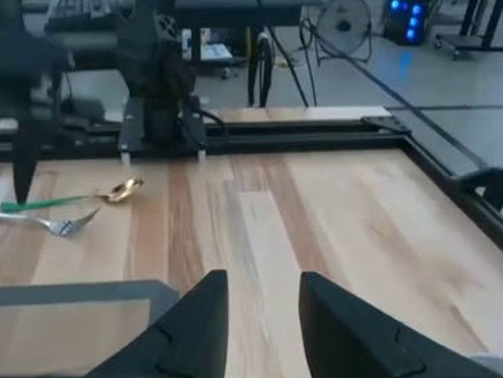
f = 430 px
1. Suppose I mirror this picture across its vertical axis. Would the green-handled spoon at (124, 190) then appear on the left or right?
right
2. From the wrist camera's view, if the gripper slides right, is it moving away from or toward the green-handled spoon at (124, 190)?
away from
